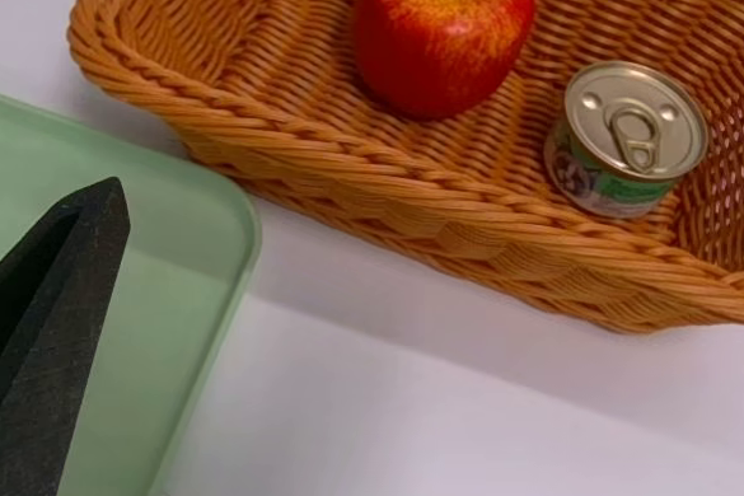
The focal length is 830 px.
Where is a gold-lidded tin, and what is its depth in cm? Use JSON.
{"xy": [626, 143], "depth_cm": 35.8}
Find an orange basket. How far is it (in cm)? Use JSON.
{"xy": [214, 6], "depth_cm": 36.9}
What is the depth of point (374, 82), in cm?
37.0
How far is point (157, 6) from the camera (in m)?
0.322
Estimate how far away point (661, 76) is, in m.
0.383
